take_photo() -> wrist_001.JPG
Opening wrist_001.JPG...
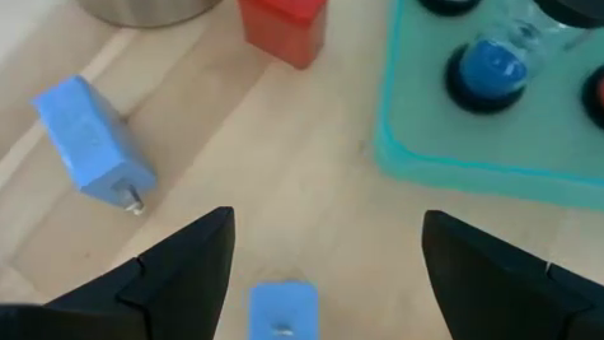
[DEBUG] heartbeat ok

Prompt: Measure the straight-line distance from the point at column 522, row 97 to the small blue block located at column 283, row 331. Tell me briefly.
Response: That's roughly 0.195 metres.

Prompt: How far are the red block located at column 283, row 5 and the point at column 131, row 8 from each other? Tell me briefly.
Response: Around 0.101 metres, point to point.

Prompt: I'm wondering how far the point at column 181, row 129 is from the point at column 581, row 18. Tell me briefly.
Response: Approximately 0.199 metres.

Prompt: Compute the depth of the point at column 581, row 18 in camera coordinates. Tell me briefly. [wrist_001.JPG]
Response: The depth is 0.150 metres.

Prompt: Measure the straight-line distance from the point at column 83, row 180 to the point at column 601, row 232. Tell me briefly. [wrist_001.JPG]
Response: Roughly 0.271 metres in a straight line.

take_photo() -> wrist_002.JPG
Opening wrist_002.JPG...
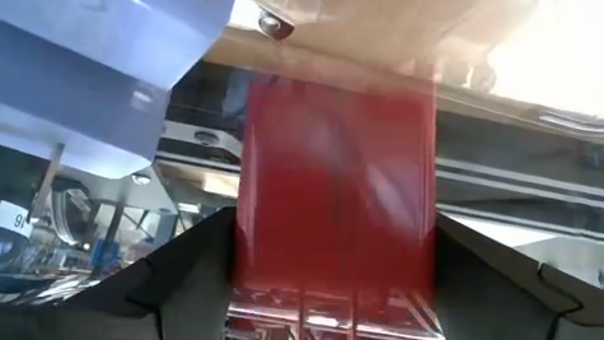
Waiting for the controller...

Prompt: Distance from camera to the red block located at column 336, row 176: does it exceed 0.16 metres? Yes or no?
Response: no

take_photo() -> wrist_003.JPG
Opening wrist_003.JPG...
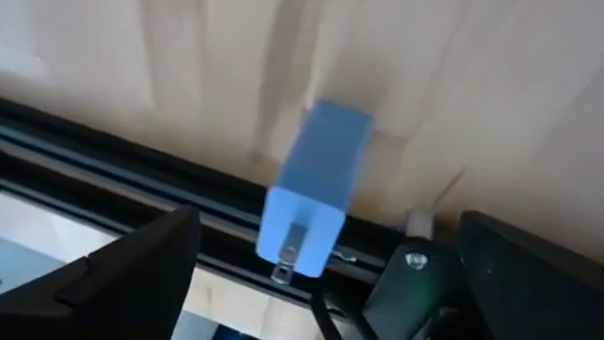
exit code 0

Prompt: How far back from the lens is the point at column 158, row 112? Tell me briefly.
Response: That's 0.212 metres.

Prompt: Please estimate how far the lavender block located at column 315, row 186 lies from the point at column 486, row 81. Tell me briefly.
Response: I'd say 0.074 metres.

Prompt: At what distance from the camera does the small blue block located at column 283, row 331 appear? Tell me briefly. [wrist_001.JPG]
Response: I'd estimate 0.163 metres.

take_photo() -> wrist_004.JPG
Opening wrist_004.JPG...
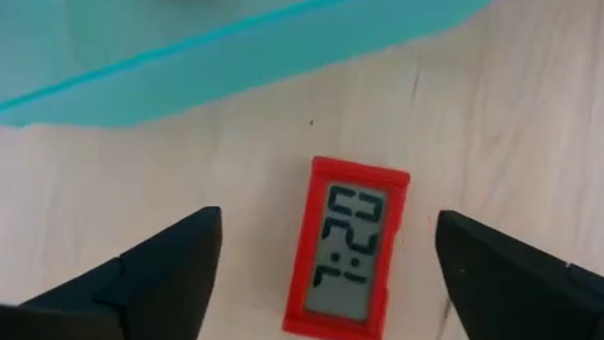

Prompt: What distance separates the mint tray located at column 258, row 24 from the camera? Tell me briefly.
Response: 0.097 metres from the camera.

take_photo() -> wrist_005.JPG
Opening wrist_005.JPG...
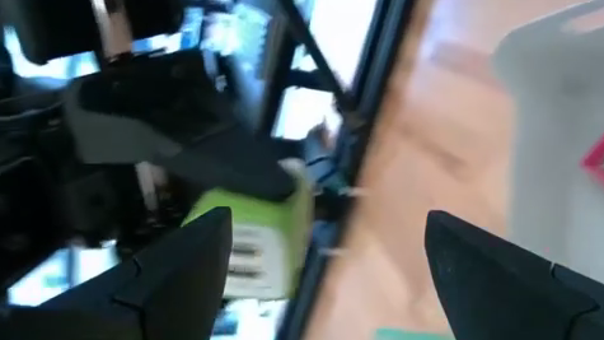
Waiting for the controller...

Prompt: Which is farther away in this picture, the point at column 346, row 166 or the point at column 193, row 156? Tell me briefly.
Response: The point at column 346, row 166, I'd say.

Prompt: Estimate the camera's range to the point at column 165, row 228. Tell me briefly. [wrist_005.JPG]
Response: Roughly 0.187 metres from the viewpoint.

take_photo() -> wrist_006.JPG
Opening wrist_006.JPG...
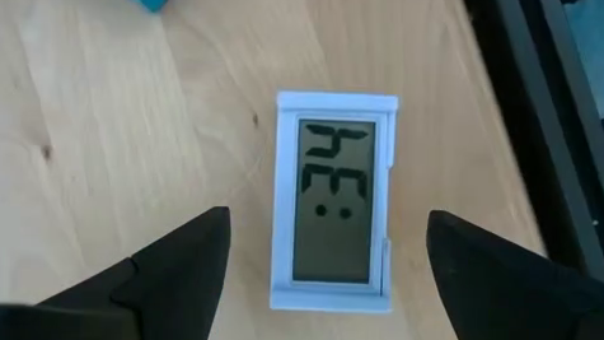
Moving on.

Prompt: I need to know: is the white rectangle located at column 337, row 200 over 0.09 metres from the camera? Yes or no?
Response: yes

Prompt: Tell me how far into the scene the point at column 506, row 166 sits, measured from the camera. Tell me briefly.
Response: Approximately 0.136 metres.

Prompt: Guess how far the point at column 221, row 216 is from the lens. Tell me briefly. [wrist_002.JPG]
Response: Somewhere near 0.097 metres.

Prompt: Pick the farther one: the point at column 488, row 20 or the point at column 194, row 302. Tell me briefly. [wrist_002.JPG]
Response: Farther: the point at column 488, row 20

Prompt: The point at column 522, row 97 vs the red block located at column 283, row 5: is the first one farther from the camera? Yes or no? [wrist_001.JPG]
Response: yes

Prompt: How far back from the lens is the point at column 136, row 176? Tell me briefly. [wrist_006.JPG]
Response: Close to 0.132 metres.

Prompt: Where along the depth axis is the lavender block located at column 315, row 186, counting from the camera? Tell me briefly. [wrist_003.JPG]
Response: Roughly 0.144 metres.

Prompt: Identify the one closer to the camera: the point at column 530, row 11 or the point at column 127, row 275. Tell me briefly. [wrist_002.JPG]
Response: I'd say the point at column 127, row 275.

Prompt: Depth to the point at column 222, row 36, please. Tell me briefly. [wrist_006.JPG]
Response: Looks like 0.132 metres.

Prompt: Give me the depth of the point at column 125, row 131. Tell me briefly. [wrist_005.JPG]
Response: I'd estimate 0.139 metres.

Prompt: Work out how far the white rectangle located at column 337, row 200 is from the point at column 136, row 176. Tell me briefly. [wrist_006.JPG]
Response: About 0.065 metres apart.

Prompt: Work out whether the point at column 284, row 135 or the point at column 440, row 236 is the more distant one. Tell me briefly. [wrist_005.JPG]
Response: It would be the point at column 284, row 135.

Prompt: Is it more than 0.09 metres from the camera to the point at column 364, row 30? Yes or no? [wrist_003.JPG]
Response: yes

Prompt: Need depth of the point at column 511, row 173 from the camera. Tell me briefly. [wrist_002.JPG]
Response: I'd estimate 0.173 metres.

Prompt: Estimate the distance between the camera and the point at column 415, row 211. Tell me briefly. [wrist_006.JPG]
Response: 0.134 metres or so.

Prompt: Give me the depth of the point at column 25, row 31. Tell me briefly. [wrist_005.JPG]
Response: That's 0.130 metres.

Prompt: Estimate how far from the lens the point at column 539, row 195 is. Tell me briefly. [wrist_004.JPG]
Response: Estimated at 0.157 metres.

